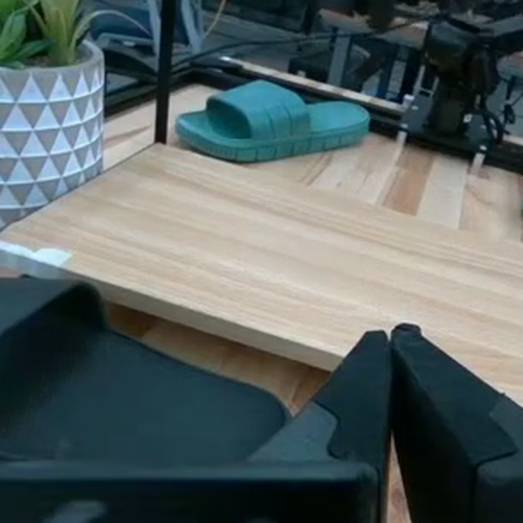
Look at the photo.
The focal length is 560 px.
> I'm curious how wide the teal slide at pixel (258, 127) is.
81mm
